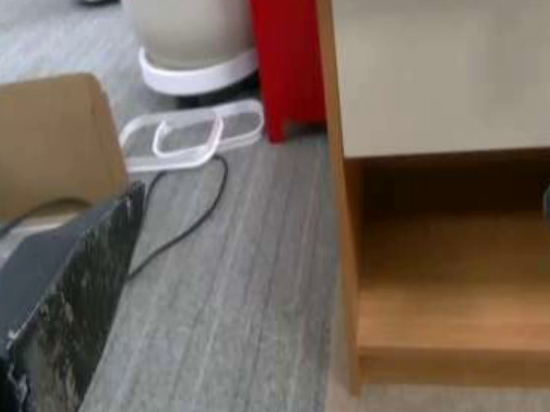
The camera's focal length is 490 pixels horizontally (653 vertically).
distance from camera to the spot at pixel column 519, row 406? [cm] -> 57.5 centimeters
Give me the range from the camera to the spot at pixel column 244, row 131. [cm] -> 109.4 centimeters
Need to know how much deeper the spot at pixel column 190, row 293 is than the spot at pixel column 278, row 369. [cm] -> 12.3 centimeters
